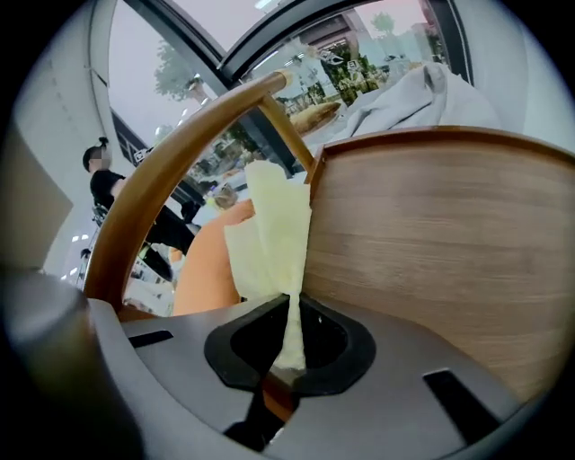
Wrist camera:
**Give me the range from the camera to the cloth at [274, 238].
[A] 27.1 centimeters [B] 12.7 centimeters**
[B] 12.7 centimeters

**Find the real distance, not the image one, between the cloth at [274, 238] and the surface at [388, 181].
[A] 12.4 centimeters [B] 20.7 centimeters**
[A] 12.4 centimeters

**Estimate how far from the lens the surface at [180, 196] is.
[A] 185.0 centimeters [B] 293.7 centimeters [C] 466.1 centimeters**
[A] 185.0 centimeters

**How much distance separates the camera from the surface at [412, 281]?
[A] 10.1 centimeters [B] 7.0 centimeters [C] 4.9 centimeters [D] 14.5 centimeters**
[B] 7.0 centimeters

**Estimate, in the real 3D scene, the distance from the surface at [388, 148] to the surface at [180, 196].
[A] 155.1 centimeters [B] 268.2 centimeters**
[B] 268.2 centimeters

